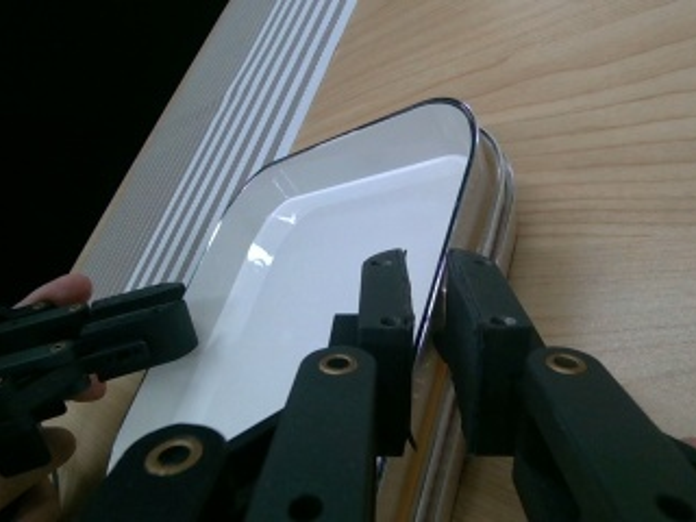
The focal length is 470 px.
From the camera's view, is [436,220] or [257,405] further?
[257,405]

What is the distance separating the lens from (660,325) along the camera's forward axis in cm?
10.4

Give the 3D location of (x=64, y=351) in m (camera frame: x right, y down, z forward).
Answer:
(-0.105, 0.034, 0.184)

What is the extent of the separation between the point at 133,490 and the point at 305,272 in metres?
0.153

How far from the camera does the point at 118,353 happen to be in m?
0.197

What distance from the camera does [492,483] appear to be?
0.099 metres

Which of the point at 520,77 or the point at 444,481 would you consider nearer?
the point at 444,481

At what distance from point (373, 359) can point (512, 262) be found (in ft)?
0.284

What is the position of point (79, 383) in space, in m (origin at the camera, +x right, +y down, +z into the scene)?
(-0.101, 0.046, 0.186)

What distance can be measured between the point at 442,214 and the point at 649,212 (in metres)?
0.063

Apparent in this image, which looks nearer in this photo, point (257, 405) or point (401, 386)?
point (401, 386)

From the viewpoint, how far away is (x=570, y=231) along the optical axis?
0.131m

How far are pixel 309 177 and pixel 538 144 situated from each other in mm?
101

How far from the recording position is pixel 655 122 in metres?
0.128

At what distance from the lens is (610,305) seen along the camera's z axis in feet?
0.375

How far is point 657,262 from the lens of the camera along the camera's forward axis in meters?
0.111

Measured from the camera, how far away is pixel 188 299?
0.223 meters

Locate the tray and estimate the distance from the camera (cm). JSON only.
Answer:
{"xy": [340, 229], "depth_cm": 19.8}
